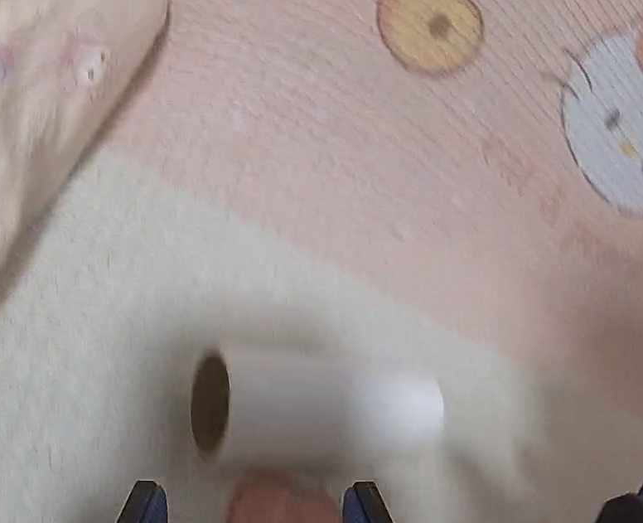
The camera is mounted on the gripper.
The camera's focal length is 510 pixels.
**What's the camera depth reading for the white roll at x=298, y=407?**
17.4 centimetres

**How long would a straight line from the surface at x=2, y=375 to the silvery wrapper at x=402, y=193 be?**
Silvery wrapper not visible

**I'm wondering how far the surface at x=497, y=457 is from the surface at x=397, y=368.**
8.4 centimetres

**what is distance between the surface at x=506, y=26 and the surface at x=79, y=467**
32.2 centimetres

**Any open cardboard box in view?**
No

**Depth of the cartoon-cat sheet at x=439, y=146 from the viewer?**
31.1 centimetres

